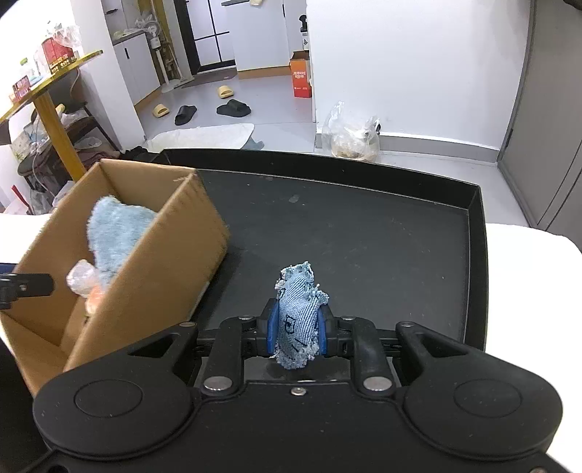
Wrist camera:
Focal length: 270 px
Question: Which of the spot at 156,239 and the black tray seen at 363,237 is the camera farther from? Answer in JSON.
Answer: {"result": "black tray seen at 363,237"}

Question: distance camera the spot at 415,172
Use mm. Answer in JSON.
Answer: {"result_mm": 242}

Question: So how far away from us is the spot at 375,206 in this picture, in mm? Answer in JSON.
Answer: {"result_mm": 259}

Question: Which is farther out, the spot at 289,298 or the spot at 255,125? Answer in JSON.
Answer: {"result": "spot at 255,125"}

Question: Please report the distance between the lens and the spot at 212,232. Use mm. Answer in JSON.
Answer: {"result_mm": 205}

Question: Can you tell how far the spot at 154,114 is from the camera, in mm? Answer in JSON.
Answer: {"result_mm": 1701}

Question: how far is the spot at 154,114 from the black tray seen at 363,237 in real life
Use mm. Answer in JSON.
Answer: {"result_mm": 2108}

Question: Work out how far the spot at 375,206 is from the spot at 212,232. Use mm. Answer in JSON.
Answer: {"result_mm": 156}

